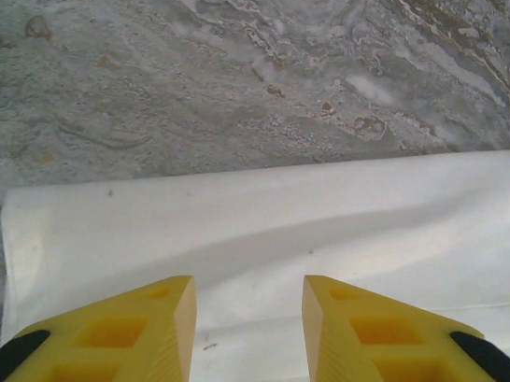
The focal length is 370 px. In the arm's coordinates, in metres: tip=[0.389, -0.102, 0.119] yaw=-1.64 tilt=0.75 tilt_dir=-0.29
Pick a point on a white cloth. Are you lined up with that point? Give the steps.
White cloth: pixel (435, 233)
Spot straight below the gripper: (210, 279)
Error right in the picture ≈ 0.134 m
Error up in the picture ≈ 0.024 m
Picture right, in the arm's axes = (cos(yaw), sin(yaw)) = (cos(-1.64), sin(-1.64)) = (-0.069, -0.998)
Picture up, in the arm's axes = (-sin(yaw), cos(yaw)) = (0.998, -0.069)
Move = error right · picture right + error up · picture up = 0.134 · (-0.069, -0.998) + 0.024 · (0.998, -0.069) = (0.015, -0.135) m
Goal = tip + move = (0.389, -0.102) + (0.015, -0.135) = (0.404, -0.237) m
Distance to move = √(0.015² + (-0.135)²) = 0.136 m
Lined up (within 0.02 m)? 0.136 ≥ 0.02, so no
